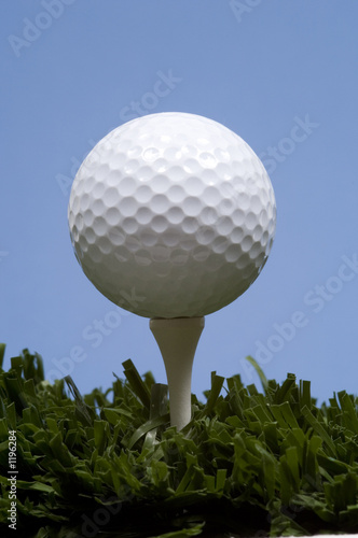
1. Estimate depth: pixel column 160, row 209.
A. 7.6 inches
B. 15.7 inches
A
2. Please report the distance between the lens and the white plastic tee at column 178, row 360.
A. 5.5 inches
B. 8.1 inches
B
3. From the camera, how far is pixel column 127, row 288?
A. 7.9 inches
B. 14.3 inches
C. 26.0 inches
A
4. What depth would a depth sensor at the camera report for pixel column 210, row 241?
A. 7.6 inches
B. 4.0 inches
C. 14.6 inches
A
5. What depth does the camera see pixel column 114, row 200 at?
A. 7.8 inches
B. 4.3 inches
A
